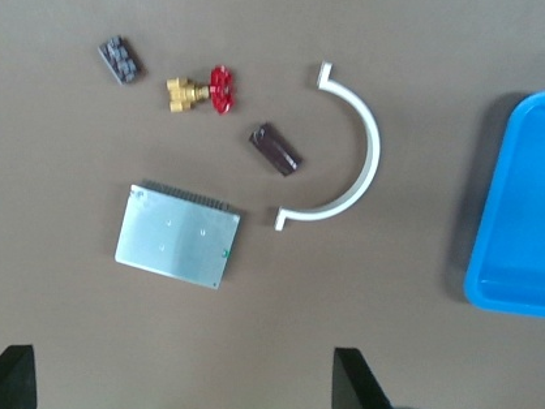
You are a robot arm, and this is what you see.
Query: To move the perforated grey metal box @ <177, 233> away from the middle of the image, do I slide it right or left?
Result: Left
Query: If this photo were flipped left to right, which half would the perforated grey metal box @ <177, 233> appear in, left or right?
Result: Right
